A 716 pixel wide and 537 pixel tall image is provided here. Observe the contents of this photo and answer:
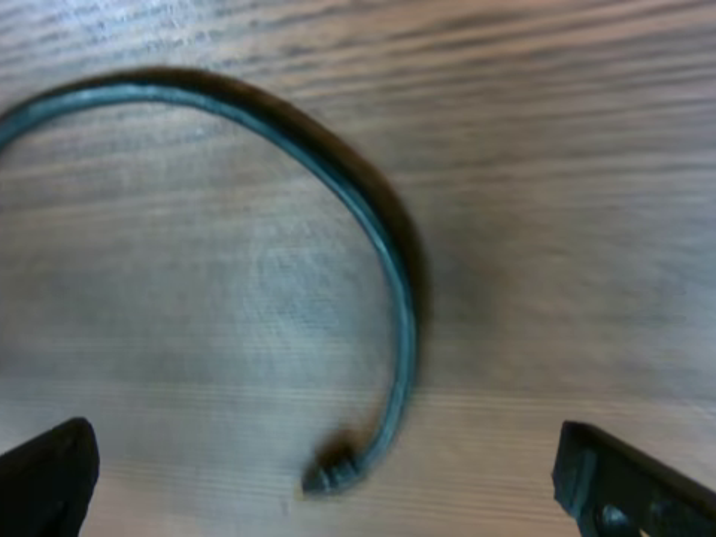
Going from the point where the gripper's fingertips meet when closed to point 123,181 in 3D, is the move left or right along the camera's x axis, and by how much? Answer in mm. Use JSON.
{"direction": "left", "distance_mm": 49}

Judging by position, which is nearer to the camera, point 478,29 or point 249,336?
point 478,29

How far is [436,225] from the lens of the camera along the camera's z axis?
0.331 ft

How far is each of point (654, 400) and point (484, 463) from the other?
0.163ft

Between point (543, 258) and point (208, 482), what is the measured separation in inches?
6.05

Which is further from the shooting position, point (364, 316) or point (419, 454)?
point (419, 454)

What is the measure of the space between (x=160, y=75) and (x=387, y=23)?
4.5 cm

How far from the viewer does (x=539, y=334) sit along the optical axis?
0.369ft

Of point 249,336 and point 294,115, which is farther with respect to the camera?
point 249,336

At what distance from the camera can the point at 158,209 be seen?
11.2 centimetres

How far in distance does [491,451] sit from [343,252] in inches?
2.99

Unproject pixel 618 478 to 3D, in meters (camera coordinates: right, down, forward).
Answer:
(0.041, 0.033, 0.079)

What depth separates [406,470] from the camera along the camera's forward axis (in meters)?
0.15

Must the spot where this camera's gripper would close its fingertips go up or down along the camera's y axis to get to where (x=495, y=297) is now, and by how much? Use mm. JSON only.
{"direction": "up", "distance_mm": 28}

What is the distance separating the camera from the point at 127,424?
0.564 feet

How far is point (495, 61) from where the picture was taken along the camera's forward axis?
0.08 m

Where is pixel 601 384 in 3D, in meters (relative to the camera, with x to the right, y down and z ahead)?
(0.058, 0.027, 0.117)

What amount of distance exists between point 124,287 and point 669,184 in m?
0.13

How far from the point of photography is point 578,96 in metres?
0.08

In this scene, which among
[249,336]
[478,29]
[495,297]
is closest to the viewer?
[478,29]

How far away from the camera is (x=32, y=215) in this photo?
0.12 m

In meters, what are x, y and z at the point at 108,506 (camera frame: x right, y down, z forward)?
(-0.117, 0.112, 0.219)

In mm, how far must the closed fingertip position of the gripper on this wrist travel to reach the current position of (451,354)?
41

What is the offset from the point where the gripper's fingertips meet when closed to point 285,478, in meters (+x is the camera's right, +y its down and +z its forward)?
(-0.021, 0.040, 0.077)

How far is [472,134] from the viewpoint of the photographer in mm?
89

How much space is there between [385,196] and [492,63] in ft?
0.10

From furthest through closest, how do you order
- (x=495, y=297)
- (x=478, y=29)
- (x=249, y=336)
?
(x=249, y=336)
(x=495, y=297)
(x=478, y=29)
